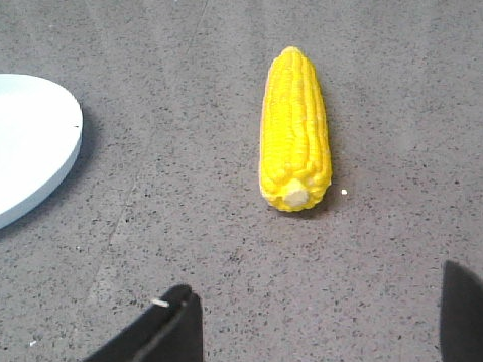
Q: how much left or right till im lined up with the plate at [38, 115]
Give it in cm.
A: left: 23.4
Q: Camera view: the corn left or right of the gripper?
A: left
Q: Is the plate beyond where the jaws end up after a 62cm advance along their pointing direction?
A: No
Q: How far forward, along the gripper's axis, is the corn from the tips of the jaws? Give it in cm.
A: 21.0
